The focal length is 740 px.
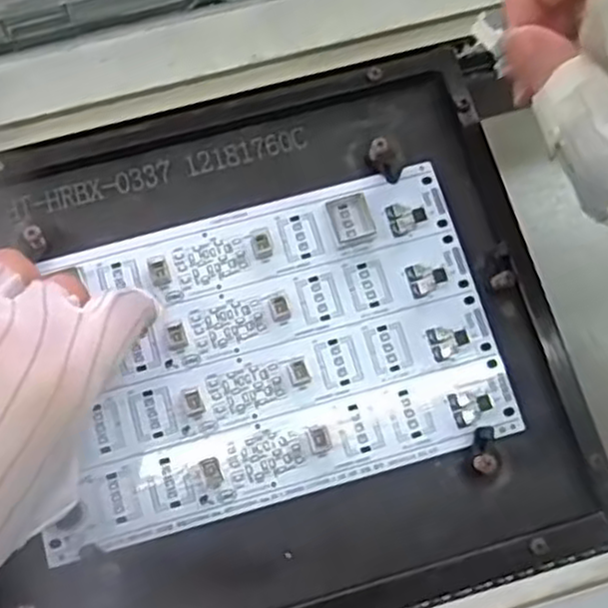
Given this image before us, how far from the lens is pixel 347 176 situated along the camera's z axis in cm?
34.8

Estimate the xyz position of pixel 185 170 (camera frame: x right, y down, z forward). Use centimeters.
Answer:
(-5.6, -6.3, 34.5)

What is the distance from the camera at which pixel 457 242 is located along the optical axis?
1.126 feet

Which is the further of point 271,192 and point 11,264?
point 271,192

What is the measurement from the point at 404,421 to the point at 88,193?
17.7 centimetres

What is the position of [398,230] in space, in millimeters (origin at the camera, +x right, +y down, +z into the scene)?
(43, -34, 343)

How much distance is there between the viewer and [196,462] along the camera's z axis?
0.312m

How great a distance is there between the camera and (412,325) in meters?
0.334

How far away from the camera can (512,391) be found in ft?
1.079

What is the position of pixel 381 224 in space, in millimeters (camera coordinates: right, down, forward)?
(35, -37, 343)

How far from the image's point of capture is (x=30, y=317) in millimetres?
241

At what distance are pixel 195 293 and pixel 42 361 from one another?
0.108 meters

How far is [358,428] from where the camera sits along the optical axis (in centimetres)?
32.2

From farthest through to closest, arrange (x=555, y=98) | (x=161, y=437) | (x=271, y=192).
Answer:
1. (x=271, y=192)
2. (x=161, y=437)
3. (x=555, y=98)

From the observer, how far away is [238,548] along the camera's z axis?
305 millimetres

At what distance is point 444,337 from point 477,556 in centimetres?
9.3

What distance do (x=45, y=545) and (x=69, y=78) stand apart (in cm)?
21.1

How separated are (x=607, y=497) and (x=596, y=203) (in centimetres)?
12.5

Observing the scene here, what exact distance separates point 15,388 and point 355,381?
15.2cm

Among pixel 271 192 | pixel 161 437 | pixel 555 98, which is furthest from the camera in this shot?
pixel 271 192

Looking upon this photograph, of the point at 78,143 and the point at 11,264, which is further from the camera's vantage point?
the point at 78,143

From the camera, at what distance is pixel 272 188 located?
0.346 meters
